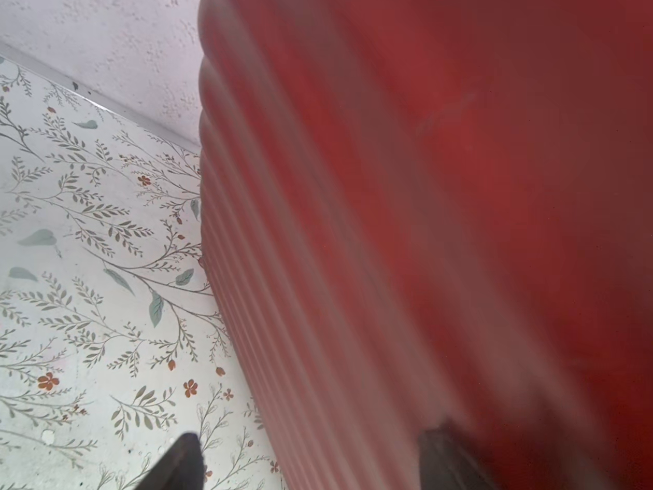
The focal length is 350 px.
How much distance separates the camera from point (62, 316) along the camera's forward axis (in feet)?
1.058

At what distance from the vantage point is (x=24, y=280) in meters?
0.316

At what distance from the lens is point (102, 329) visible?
338 millimetres

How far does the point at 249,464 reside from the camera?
367mm

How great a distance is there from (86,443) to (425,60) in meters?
0.369

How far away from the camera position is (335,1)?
8.8cm

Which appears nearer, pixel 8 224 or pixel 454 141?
pixel 454 141

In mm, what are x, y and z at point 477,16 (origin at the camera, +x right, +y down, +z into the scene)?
(27, -38, 64)

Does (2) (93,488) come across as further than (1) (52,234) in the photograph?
No

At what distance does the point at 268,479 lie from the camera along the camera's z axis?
1.223 ft

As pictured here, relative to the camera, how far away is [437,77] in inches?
2.80

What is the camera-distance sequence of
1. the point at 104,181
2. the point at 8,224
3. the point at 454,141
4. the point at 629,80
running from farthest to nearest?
the point at 104,181 → the point at 8,224 → the point at 454,141 → the point at 629,80

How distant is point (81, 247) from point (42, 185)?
0.076 m

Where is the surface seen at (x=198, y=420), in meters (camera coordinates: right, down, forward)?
(-0.133, 0.170, 0.355)

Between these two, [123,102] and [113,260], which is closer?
[113,260]

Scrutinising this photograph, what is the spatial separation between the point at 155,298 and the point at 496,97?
1.310 ft

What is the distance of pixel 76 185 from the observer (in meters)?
0.389

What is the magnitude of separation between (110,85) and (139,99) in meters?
0.037

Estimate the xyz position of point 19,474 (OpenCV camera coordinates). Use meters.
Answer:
(-0.234, 0.164, 0.258)

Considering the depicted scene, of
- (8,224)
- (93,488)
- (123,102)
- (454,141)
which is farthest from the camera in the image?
(123,102)

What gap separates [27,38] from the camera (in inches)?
16.33

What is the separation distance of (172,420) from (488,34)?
15.20 inches

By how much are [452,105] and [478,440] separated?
71 millimetres
